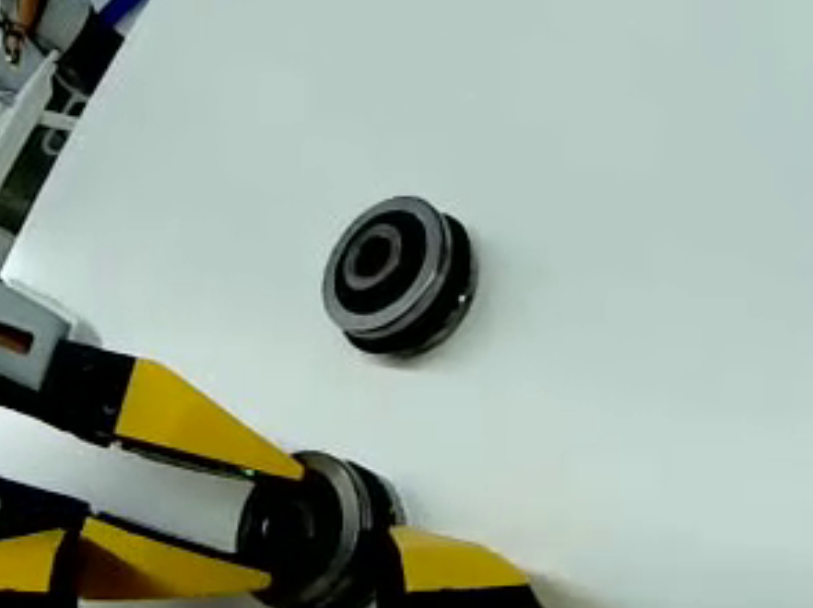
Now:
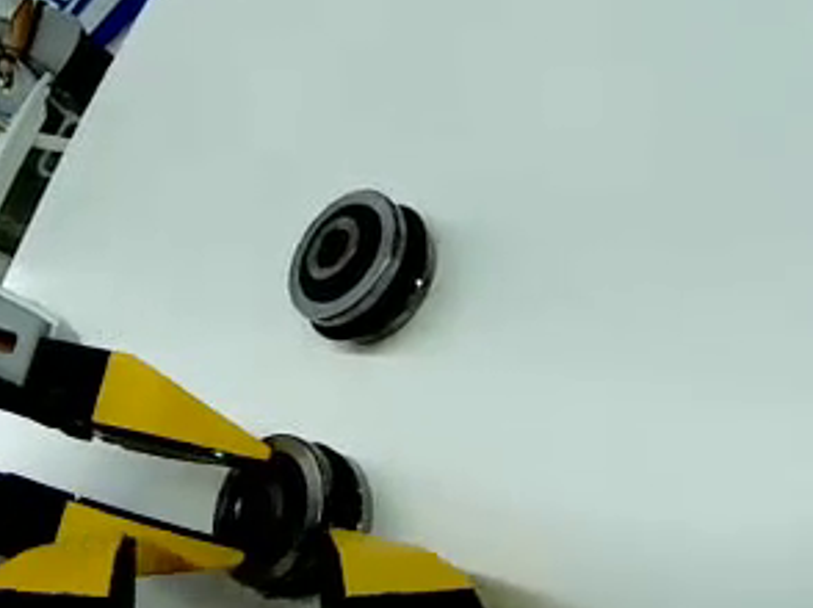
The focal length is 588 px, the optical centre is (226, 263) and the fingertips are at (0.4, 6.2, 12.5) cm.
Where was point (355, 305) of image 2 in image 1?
[396, 319]
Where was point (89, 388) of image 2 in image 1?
[112, 397]
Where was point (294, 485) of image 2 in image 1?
[327, 504]
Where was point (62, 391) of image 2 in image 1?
[82, 398]
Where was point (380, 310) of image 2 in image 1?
[421, 326]
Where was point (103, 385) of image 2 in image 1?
[127, 394]
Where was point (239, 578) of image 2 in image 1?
[264, 601]
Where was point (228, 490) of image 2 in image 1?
[252, 507]
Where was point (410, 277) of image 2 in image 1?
[454, 293]
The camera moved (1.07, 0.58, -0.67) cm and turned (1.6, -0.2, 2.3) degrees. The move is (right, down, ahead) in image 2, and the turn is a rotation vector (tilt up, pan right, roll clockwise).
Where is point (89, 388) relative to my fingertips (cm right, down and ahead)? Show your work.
In image 1: (112, 397)
Lens distortion: small
With the camera's turn undone = (112, 397) rotated by (-1.6, 0.2, -2.3) degrees = (119, 419)
Shift in y = 419 - 388 = 31 px
Pixels from centre = 419 - 263 = 156 px
Depth = (focal length * move down - pixels from centre * move ahead) / shift = (588 * 0.58 - 156 * (-0.67)) / 31 = (341.04 - (-104.52)) / 31 = 445.56 / 31 = 14.4 cm
Right of the camera ≈ -3.5 cm
Down from the camera ≈ 3.2 cm
From the fingertips = (right, down, depth) - fingertips = (-3.5, 3.2, 14.4) - (0.4, 6.2, 12.5) = (-3.9, -3.0, 1.9) cm
Between the fingers? no
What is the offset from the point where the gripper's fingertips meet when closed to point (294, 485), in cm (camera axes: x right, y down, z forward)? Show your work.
In image 1: (327, 504)
Lens distortion: too large to triangulate
Depth by eye ≈ 13.3 cm
Right of the camera ≈ 1.6 cm
Down from the camera ≈ 5.3 cm
From the fingertips = (right, down, depth) - fingertips = (1.6, 5.3, 13.3) - (0.4, 6.2, 12.5) = (1.2, -0.9, 0.8) cm
Between the fingers? maybe
